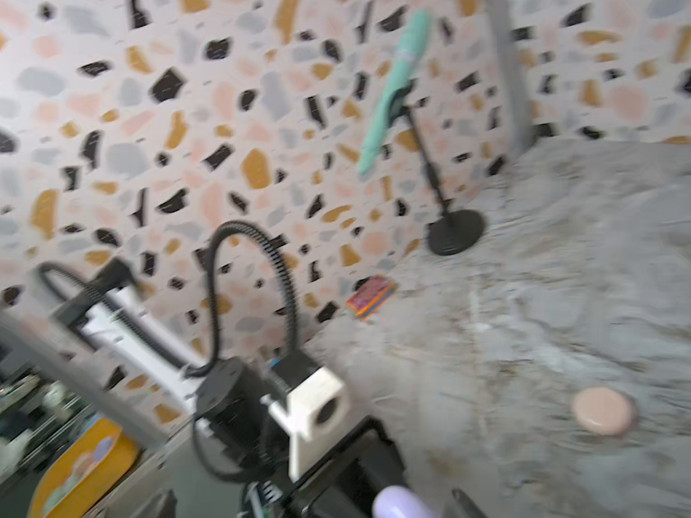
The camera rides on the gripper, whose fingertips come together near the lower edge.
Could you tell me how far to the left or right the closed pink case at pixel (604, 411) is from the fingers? Estimate: 30.8 centimetres right.
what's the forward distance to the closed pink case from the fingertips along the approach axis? 23.2 centimetres from the fingertips.
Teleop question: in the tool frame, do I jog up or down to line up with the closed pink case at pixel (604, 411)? You'd move down.
